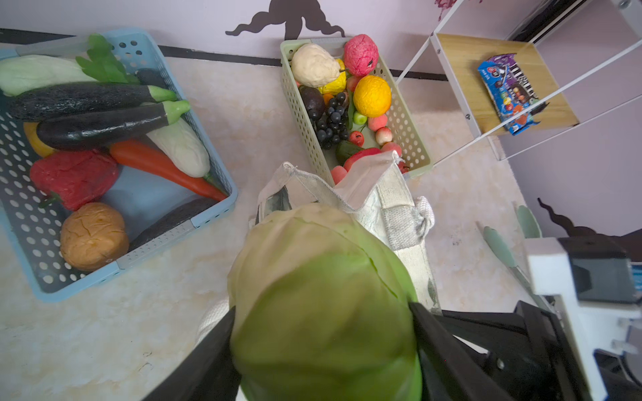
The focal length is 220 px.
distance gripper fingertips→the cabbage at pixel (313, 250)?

3.4 centimeters

